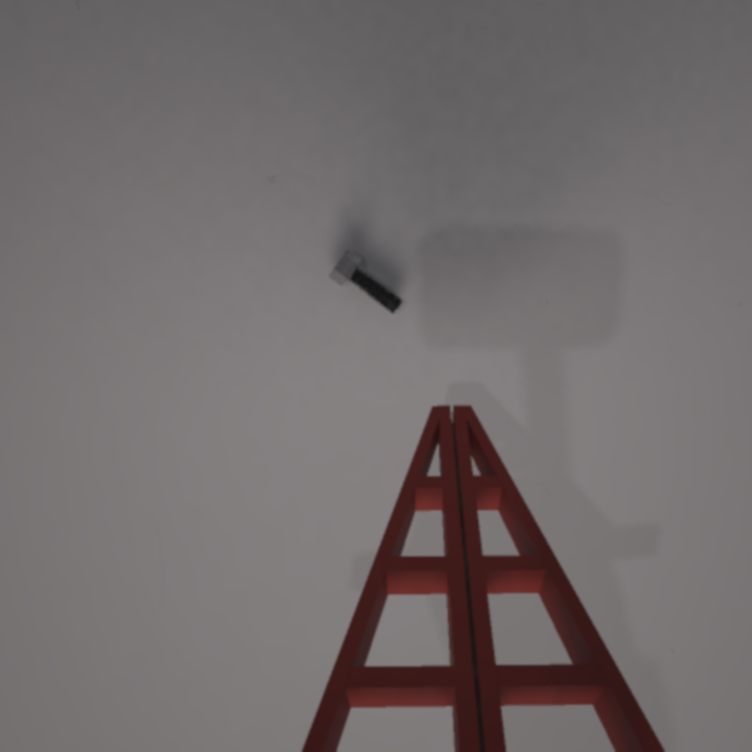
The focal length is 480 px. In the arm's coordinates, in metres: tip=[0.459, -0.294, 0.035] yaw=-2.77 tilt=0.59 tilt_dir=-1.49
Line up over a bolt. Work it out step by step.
Bolt: pixel (363, 282)
Spot straight below the gripper: (425, 393)
Error right in the picture ≈ -0.022 m
Error up in the picture ≈ 0.038 m
Picture right, in the arm's axes = (cos(yaw), sin(yaw)) = (cos(-2.77), sin(-2.77)) = (-0.932, -0.363)
Picture up, in the arm's axes = (-sin(yaw), cos(yaw)) = (0.363, -0.932)
Move = error right · picture right + error up · picture up = -0.022 · (-0.932, -0.363) + 0.038 · (0.363, -0.932) = (0.034, -0.027) m
Target = tip + move = (0.459, -0.294) + (0.034, -0.027) = (0.493, -0.321) m
Length of the move = √(0.034² + (-0.027)²) = 0.043 m
Lined up to begin with (within 0.02 m)? 0.043 ≥ 0.02, so no
